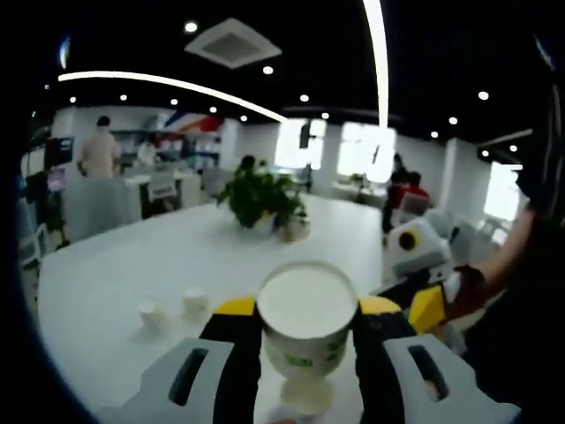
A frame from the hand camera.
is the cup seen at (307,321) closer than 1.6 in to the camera no
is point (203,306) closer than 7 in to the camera no
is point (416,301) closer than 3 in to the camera no
